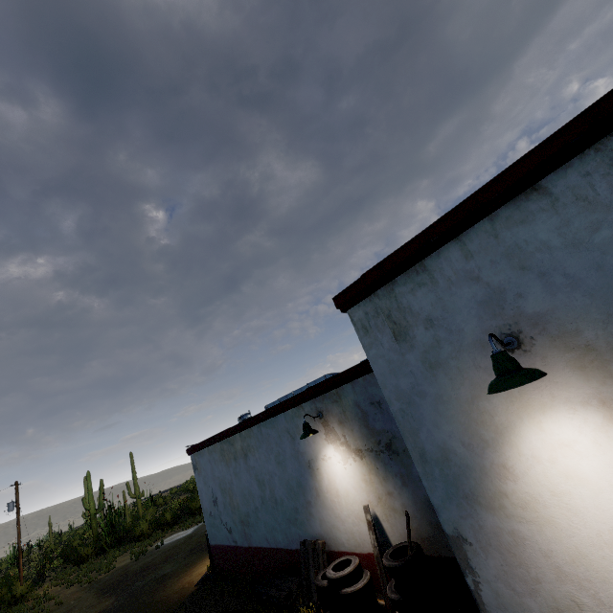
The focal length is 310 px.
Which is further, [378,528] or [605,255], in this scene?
[378,528]

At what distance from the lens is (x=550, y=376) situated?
2752mm

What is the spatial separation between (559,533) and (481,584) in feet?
3.59

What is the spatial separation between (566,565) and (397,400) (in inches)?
77.5

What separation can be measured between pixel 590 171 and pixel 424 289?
5.52 feet

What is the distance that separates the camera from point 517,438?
2.94 metres

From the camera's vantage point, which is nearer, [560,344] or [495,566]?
[560,344]

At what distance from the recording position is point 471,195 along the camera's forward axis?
10.1 feet

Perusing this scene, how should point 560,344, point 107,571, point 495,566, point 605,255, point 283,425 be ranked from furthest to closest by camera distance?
point 107,571, point 283,425, point 495,566, point 560,344, point 605,255

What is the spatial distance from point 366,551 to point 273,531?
3.31 meters

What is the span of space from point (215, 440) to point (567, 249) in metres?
10.8

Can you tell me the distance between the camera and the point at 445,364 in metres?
3.41

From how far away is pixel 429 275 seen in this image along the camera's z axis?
3506 millimetres

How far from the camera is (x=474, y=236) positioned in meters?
3.16

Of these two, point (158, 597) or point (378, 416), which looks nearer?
point (378, 416)

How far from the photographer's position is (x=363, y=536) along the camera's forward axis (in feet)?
20.5

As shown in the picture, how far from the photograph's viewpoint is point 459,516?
3354 millimetres

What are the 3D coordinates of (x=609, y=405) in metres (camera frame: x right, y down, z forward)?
(2.46, 0.80, 2.48)

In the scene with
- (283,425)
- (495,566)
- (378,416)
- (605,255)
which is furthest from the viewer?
(283,425)

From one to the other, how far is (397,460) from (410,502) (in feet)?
2.36

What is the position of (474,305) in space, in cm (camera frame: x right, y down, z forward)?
(174, -1, 318)

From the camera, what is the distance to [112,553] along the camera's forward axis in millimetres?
26328

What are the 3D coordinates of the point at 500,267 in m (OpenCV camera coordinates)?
(1.90, -0.38, 3.00)
